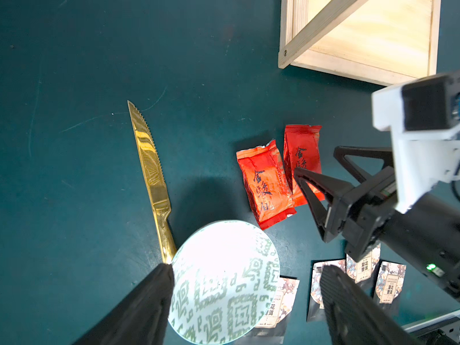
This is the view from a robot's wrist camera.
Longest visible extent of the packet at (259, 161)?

I'd say 0.093 meters.

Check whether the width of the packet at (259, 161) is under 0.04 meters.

no

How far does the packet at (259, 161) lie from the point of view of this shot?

Depth: 0.237 meters.

